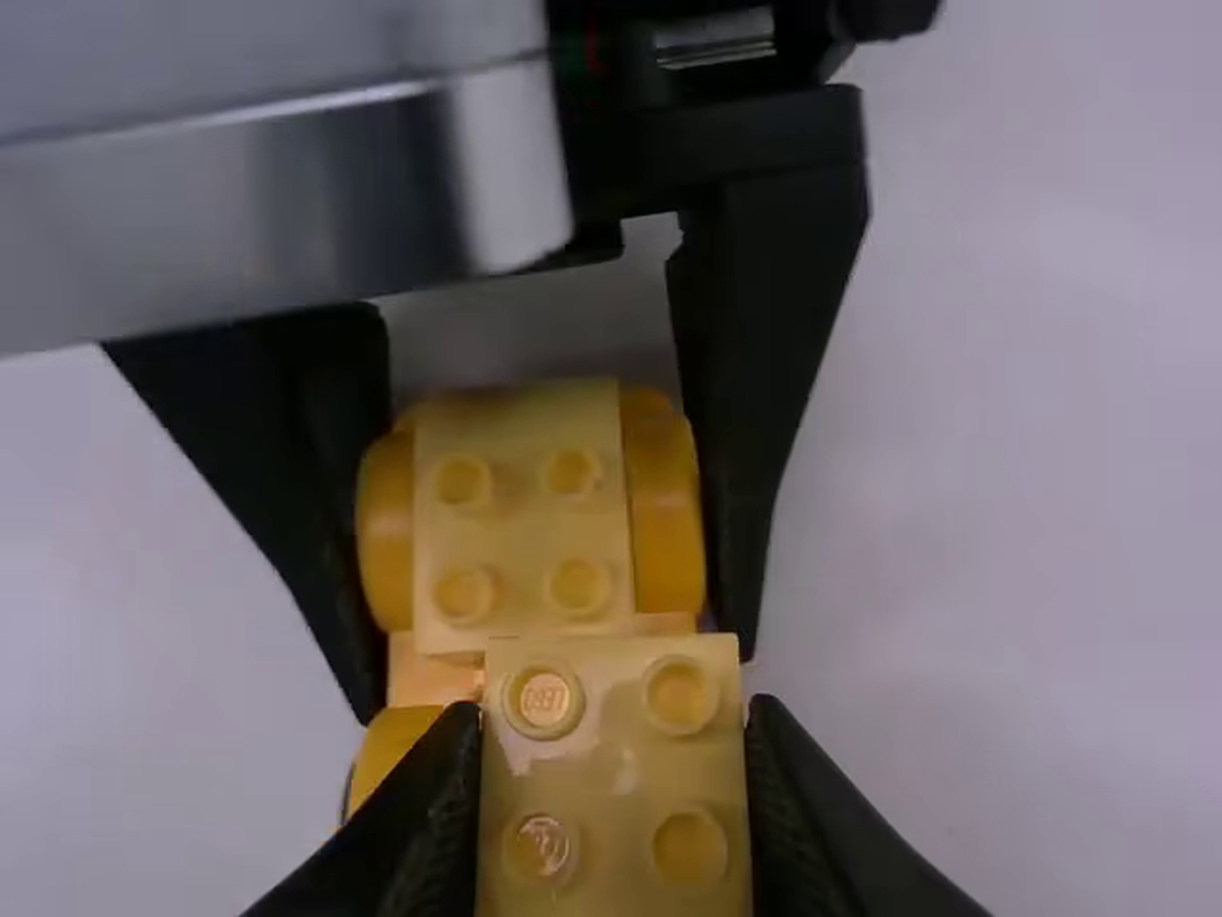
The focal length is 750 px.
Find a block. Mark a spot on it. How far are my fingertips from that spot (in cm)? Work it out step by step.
Where the fingertips would meet: at (618, 742), depth ≈ 9.5 cm
Block: at (613, 791), depth ≈ 8.7 cm
Forward = object depth − fingertip depth = 8.7 − 9.5 = -0.8 cm
Right of the fingertips ≈ -0.1 cm
Down from the fingertips ≈ 0.3 cm
Distance = √(forward² + right² + down²) = √((-0.8)² + (-0.1)² + 0.3²) = 0.9 cm
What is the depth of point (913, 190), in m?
0.177
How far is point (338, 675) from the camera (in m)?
0.124
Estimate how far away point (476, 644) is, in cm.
10.5
